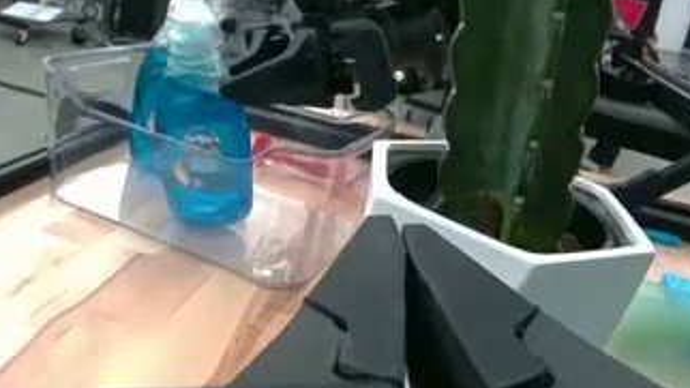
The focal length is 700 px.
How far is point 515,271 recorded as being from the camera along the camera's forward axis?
10.14 inches

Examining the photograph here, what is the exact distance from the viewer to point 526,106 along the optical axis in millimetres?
289

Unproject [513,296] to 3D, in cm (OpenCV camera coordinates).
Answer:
(1.9, 1.1, 7.9)

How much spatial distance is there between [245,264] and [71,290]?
0.108 metres

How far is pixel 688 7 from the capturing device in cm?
392.4

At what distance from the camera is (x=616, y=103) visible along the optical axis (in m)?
0.903

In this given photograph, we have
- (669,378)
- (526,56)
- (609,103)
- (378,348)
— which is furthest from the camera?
(609,103)

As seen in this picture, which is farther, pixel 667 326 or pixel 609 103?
pixel 609 103

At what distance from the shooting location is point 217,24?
487mm

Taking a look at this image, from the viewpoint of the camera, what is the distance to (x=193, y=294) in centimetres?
43.1

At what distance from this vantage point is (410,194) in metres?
0.328

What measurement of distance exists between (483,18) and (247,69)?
228mm

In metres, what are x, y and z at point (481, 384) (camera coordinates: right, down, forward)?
(0.013, 0.018, 0.067)

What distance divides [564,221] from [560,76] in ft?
0.221

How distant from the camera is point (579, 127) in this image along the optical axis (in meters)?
0.297

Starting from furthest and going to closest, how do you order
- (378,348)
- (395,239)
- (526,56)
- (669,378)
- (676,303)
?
(676,303), (669,378), (526,56), (395,239), (378,348)

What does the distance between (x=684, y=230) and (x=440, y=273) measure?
0.663 m

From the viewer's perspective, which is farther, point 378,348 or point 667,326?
point 667,326

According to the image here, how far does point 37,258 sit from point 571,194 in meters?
0.321

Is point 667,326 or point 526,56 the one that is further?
point 667,326

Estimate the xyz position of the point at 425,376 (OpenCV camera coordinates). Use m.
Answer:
(0.010, 0.022, 0.088)

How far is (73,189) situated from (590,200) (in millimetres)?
361

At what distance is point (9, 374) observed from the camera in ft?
1.129
